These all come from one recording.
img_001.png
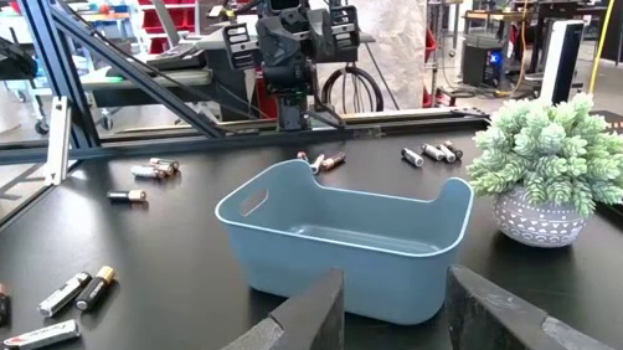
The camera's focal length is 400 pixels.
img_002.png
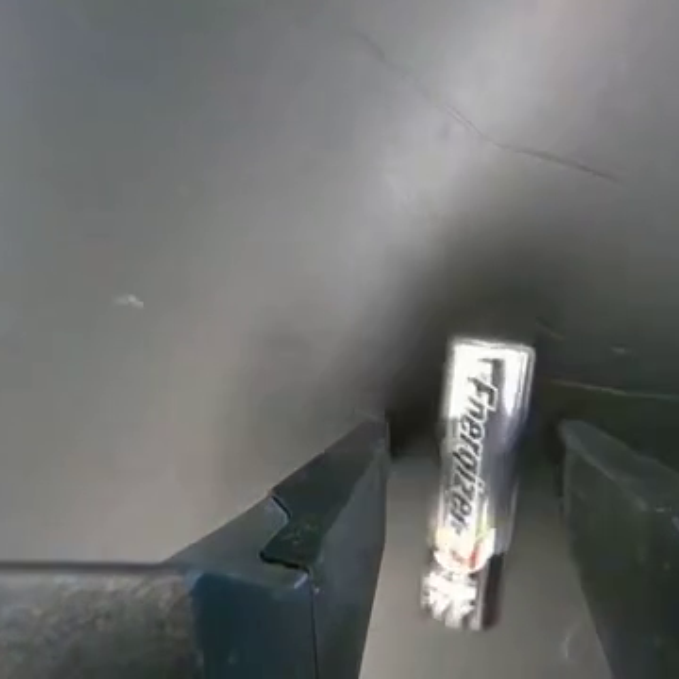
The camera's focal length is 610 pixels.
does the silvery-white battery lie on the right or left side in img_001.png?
Left
